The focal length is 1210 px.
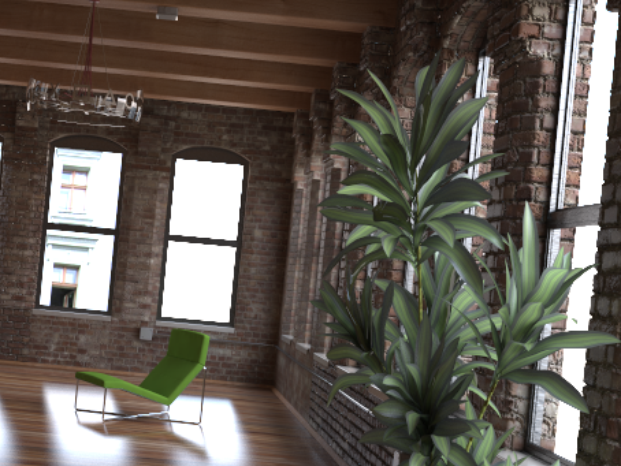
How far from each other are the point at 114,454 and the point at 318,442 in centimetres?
235

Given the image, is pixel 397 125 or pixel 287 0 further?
pixel 287 0

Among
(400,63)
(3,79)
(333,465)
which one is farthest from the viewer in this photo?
(3,79)

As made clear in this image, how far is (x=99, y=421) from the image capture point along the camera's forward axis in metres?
9.94

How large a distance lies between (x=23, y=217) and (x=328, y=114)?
4.71 metres

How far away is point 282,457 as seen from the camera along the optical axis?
9093 mm

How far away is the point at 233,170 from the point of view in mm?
14802

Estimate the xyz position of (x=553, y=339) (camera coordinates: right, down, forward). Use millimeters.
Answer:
(735, 328, 3809)

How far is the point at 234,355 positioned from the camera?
47.8 feet

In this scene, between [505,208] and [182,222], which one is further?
[182,222]

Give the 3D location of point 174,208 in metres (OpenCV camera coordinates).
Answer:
(-1.66, -0.30, 14.69)

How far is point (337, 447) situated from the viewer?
9338 mm

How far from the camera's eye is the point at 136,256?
1445 cm

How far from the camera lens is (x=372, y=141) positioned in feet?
12.7

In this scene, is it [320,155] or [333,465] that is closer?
[333,465]

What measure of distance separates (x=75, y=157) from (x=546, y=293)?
11489 mm

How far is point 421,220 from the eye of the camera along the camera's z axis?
3.93 metres

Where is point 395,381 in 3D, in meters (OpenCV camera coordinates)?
(0.26, 0.46, 3.75)

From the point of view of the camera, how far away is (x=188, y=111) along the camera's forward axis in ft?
47.7

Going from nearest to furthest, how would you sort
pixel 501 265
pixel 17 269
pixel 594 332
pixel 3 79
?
pixel 594 332, pixel 501 265, pixel 3 79, pixel 17 269

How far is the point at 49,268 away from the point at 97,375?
177 inches

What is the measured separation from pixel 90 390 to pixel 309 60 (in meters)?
4.41

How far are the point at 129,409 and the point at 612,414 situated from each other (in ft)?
24.7
